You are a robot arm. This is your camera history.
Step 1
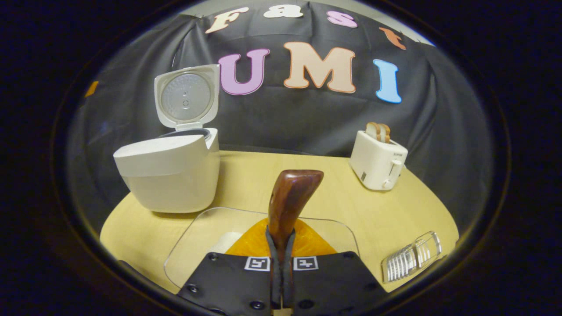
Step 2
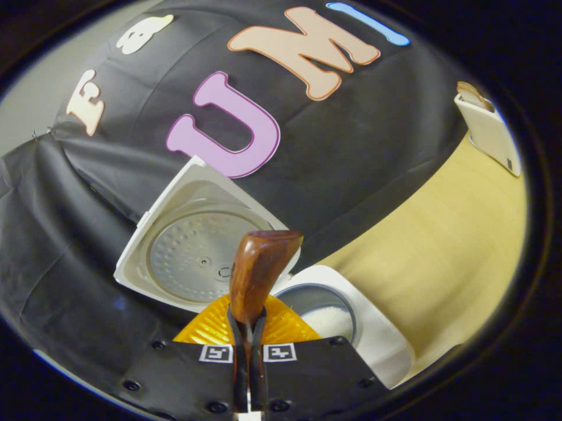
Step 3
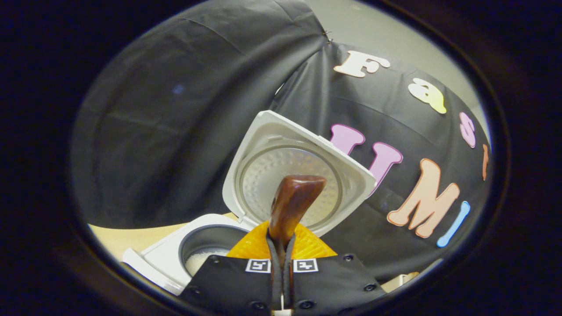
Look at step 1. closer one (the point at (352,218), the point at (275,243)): the point at (275,243)
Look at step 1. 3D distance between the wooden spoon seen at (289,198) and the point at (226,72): 77.4 cm
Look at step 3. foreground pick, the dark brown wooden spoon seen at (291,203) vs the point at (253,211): the dark brown wooden spoon seen at (291,203)
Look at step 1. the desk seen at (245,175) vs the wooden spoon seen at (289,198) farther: the desk
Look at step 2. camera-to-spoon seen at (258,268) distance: 8.3 cm
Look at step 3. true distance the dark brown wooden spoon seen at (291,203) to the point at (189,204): 68.7 cm
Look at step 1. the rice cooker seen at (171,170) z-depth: 17.5 cm
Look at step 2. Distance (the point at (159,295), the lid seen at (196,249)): 12.0 cm
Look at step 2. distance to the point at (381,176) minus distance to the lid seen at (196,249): 27.8 cm
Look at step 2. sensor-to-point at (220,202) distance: 20.2 cm
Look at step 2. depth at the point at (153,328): 45.4 cm
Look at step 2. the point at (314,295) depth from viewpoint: 28.1 cm
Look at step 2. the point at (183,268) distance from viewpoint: 21.2 cm
